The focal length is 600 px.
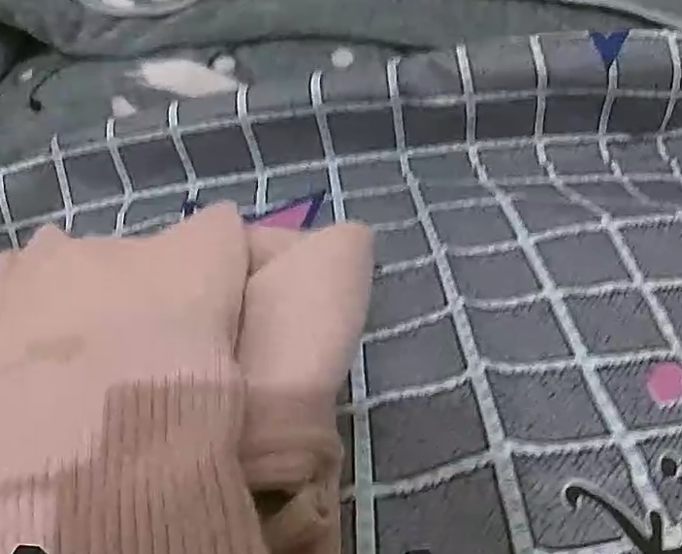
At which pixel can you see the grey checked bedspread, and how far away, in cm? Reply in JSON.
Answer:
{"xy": [550, 345], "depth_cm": 20.7}

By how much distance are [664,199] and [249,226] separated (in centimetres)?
22.3

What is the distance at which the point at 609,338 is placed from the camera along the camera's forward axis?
0.21m

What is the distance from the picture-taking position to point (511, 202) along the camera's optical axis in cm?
29.3

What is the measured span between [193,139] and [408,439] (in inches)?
9.24

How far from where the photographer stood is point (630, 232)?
25.7cm

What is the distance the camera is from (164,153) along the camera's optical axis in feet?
1.14

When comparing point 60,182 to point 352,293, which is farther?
point 60,182

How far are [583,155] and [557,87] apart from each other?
47 mm

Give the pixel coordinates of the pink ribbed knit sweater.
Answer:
(38, 442)

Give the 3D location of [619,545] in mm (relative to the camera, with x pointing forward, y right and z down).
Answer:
(130, 75, 63)

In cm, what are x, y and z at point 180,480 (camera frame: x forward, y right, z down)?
(12.6, -3.6, 4.6)

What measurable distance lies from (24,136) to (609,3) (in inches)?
15.24

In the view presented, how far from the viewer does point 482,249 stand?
0.26 meters

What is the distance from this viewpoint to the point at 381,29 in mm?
352

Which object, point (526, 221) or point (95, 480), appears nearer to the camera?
point (95, 480)

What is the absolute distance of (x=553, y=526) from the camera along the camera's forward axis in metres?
0.14

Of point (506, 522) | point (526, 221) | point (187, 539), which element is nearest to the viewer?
point (187, 539)

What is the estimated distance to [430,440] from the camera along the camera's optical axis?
7.04 inches
